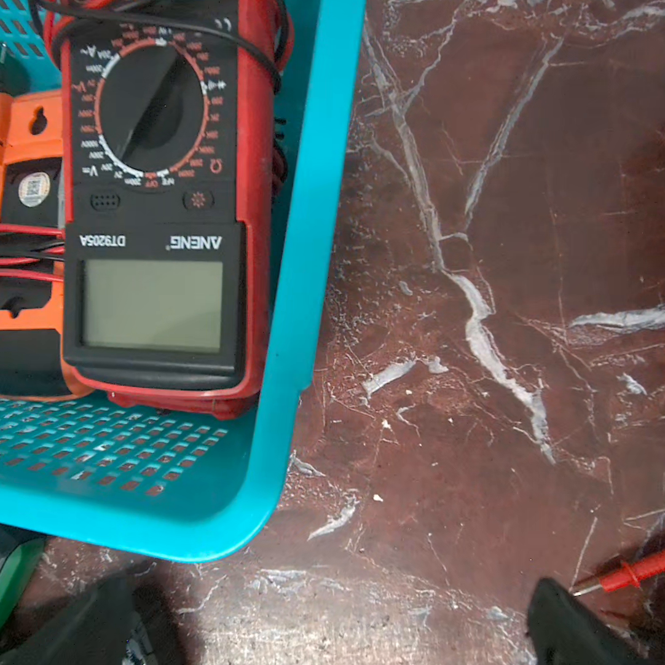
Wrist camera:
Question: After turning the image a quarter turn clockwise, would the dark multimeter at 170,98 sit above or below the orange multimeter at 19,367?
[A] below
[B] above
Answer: [A]

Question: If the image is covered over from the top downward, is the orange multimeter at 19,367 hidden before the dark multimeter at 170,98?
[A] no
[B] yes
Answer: [A]

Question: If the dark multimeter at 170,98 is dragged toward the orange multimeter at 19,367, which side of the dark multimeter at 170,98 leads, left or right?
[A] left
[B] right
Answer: [A]

